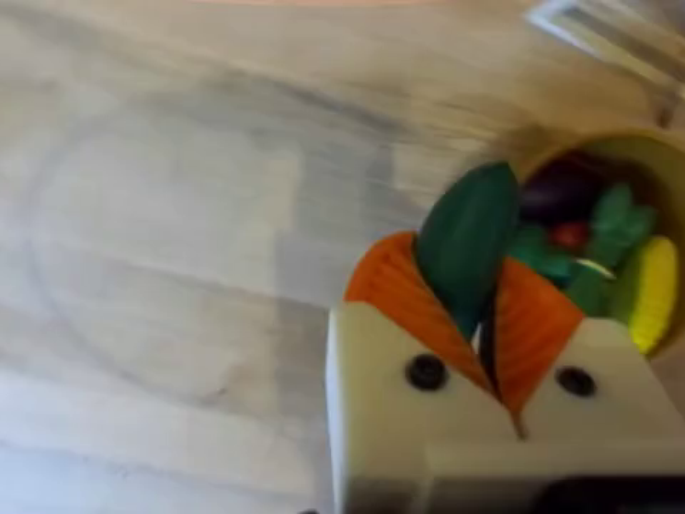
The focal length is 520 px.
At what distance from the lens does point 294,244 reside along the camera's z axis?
14.54 inches

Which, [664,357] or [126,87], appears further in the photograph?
[664,357]

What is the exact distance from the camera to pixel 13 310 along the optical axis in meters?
0.35

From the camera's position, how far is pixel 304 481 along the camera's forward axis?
37.8 cm

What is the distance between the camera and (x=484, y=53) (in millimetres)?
379

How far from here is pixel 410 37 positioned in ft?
1.22

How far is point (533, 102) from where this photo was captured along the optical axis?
0.38 meters

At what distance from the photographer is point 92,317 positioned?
355mm

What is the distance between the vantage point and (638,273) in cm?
32.2

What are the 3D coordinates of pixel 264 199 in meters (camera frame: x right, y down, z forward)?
(-0.055, -0.041, 0.365)

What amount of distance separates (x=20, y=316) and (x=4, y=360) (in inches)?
1.30

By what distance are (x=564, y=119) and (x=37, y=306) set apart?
39.8 cm

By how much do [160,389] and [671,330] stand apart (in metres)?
0.34

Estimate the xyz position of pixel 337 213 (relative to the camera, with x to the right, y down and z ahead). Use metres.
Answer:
(-0.004, -0.031, 0.372)

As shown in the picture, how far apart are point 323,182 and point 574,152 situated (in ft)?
0.54

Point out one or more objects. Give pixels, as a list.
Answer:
- vegetable (467, 242)
